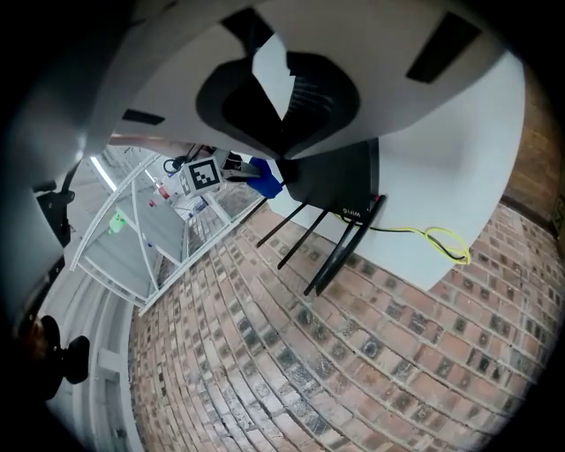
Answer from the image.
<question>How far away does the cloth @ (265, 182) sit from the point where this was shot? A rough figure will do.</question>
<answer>about 36 centimetres</answer>
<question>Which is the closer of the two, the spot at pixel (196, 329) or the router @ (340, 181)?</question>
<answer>the router @ (340, 181)</answer>
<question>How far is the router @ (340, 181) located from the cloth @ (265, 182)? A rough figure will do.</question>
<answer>about 20 centimetres</answer>
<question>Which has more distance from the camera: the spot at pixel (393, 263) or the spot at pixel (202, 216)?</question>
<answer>the spot at pixel (202, 216)</answer>
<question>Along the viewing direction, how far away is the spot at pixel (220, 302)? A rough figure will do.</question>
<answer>about 52 centimetres</answer>
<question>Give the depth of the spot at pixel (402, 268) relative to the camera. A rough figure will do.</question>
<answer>about 29 centimetres</answer>
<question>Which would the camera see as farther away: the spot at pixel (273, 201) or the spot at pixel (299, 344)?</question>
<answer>the spot at pixel (273, 201)</answer>
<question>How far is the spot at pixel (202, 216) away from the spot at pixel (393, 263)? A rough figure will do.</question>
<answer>about 172 centimetres</answer>
